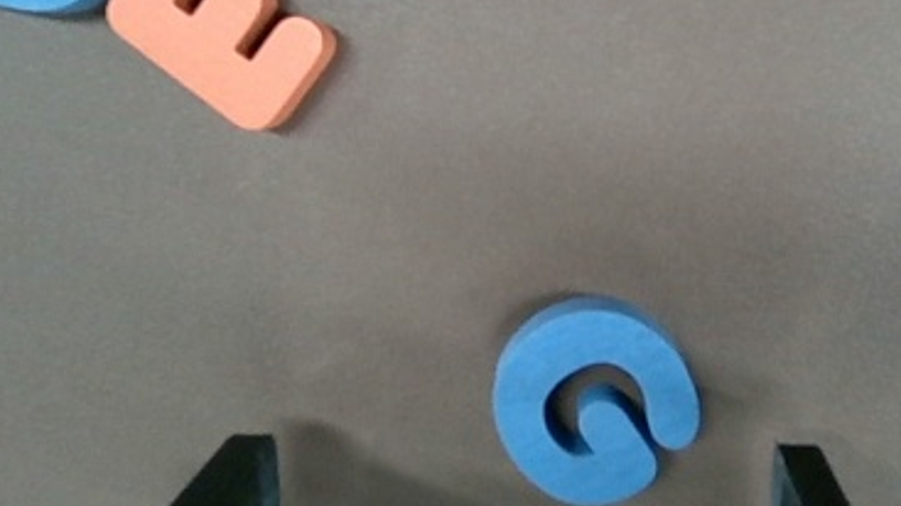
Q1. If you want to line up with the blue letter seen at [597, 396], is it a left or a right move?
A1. right

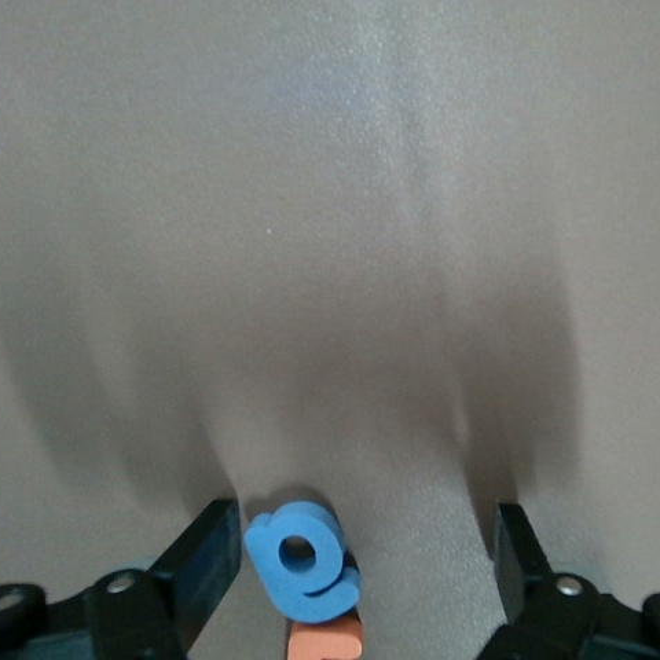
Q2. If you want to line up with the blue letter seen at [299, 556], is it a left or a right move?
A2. left

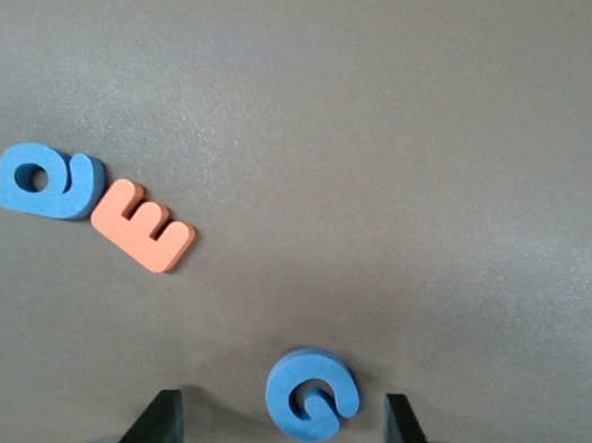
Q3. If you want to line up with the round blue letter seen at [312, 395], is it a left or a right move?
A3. right

